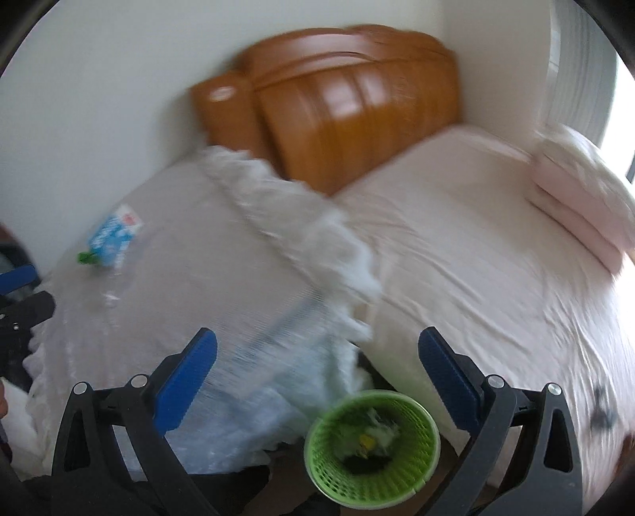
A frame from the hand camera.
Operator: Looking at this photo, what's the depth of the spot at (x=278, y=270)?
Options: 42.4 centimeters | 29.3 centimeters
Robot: 29.3 centimeters
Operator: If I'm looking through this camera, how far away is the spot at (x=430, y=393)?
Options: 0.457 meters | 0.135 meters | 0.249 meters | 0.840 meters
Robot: 0.457 meters
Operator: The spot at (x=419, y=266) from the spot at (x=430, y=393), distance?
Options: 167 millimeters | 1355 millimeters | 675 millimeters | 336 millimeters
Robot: 336 millimeters
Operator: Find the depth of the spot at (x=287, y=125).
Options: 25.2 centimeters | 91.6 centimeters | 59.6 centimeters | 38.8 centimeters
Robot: 59.6 centimeters
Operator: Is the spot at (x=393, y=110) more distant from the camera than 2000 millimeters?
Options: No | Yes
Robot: No
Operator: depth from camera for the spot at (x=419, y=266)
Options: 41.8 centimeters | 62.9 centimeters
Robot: 62.9 centimeters
